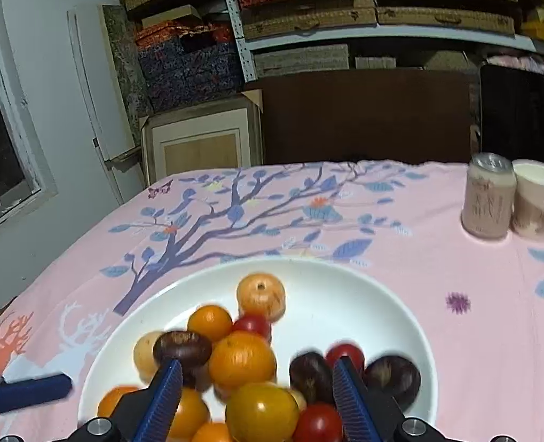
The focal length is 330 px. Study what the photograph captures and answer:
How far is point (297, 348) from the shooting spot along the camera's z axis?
0.247m

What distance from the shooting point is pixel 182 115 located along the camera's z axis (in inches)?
57.16

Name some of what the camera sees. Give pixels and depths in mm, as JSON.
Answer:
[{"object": "yellow-orange fruit", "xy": [262, 417], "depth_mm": 138}]

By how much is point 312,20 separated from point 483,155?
1.039 m

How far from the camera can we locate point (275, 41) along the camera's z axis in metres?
1.215

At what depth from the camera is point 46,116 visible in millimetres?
1138

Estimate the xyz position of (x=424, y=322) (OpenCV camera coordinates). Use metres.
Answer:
(0.134, 0.083, 0.254)

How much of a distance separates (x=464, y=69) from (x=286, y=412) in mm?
1360

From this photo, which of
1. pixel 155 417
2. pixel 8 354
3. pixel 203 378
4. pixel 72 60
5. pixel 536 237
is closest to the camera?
pixel 155 417

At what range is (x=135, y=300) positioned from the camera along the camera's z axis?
349mm

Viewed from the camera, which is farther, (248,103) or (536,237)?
(248,103)

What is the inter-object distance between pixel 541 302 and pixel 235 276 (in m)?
0.310

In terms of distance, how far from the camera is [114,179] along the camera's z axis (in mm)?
1502

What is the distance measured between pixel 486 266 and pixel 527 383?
15.4 centimetres

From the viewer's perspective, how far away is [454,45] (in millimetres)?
1024

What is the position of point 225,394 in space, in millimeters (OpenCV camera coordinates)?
(-31, 116, 198)

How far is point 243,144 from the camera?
1364 mm

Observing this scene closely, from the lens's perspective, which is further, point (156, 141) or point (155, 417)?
point (156, 141)
